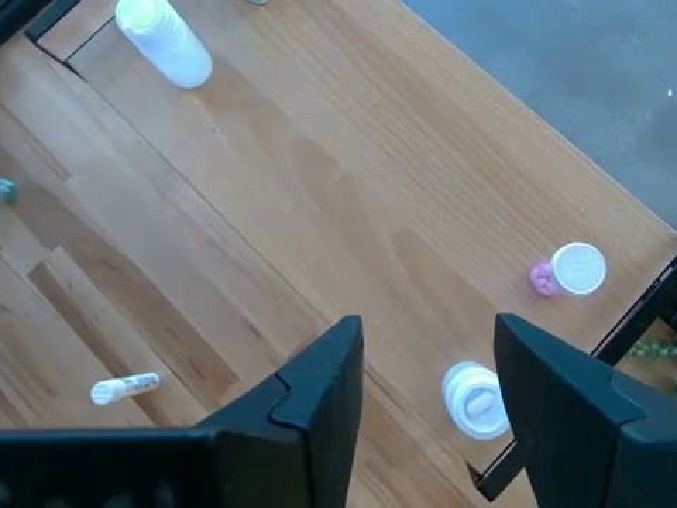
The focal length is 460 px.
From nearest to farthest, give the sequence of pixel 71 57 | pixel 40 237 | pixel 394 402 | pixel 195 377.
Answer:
pixel 71 57, pixel 394 402, pixel 195 377, pixel 40 237

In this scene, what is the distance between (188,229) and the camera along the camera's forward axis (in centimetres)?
48.1

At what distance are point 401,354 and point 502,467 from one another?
0.09 meters

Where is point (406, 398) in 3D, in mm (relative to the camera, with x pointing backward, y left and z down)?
(-280, -43, 90)

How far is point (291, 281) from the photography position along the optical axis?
0.30m

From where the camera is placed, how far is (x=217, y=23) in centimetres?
34.2

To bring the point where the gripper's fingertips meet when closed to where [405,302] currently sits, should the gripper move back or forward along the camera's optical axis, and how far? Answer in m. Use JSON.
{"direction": "forward", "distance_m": 0.182}

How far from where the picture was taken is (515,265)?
0.28 meters

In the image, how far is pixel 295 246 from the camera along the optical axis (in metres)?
0.31

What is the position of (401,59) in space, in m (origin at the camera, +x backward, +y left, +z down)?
(-0.315, -0.044, -0.135)

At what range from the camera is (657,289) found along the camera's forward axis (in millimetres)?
243

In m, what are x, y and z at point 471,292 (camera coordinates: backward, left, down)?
(-0.283, -0.085, 0.025)

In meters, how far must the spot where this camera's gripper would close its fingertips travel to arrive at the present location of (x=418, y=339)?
0.18

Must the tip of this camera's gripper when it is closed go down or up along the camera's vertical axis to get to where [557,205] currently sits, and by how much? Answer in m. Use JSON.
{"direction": "up", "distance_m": 0.050}

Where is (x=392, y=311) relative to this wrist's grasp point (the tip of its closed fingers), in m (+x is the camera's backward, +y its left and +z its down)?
(-0.183, -0.011, 0.018)

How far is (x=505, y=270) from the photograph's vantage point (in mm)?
281

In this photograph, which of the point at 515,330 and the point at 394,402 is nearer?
the point at 515,330

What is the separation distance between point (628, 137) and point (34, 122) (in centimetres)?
137.7

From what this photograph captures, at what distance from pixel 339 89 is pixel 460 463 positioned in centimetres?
33.8

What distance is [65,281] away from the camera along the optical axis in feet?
1.61

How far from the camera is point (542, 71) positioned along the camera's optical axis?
130.4 cm

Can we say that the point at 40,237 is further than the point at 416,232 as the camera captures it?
Yes

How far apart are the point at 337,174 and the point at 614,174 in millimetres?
1219

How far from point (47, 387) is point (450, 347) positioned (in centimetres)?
40.8

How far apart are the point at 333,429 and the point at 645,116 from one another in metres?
1.53

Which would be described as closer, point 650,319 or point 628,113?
point 650,319

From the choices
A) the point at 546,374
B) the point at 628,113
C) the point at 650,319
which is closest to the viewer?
the point at 546,374
